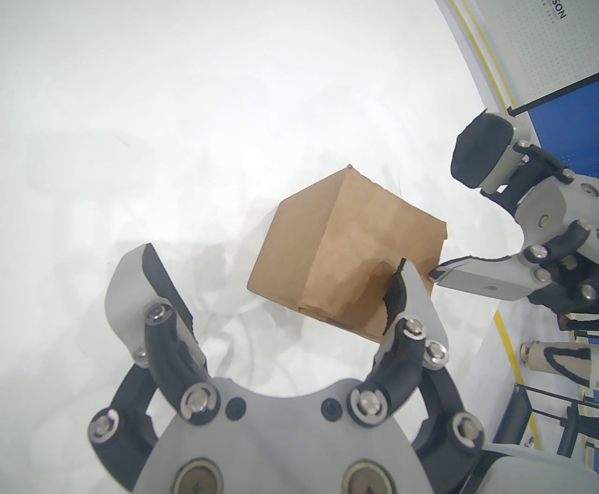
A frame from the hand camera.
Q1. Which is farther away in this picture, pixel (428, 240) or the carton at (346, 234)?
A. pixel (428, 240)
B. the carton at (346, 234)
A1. A

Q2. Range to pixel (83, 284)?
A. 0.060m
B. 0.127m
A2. B

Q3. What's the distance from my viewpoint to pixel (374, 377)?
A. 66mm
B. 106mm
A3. A

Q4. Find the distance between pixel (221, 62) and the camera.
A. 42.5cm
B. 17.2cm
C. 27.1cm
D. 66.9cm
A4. B

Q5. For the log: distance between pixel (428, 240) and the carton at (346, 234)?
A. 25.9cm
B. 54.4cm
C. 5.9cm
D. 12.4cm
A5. C

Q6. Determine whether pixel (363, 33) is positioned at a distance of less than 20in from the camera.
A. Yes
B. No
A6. A

